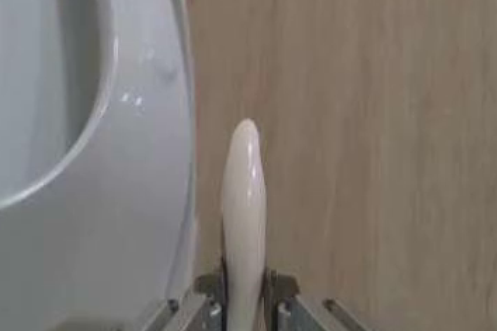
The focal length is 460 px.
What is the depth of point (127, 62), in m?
0.325
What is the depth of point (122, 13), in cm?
33.7
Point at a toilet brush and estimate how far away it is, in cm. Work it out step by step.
Pixel: (244, 209)
Endpoints: (222, 230), (266, 230)
Apparent size = 266 - 222 = 44 px
Physical size: about 2.0 cm
Distance = focal length * physical size / apparent size = 460 * 2.0 / 44 = 20.9 cm
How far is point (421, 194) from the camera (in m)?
0.535
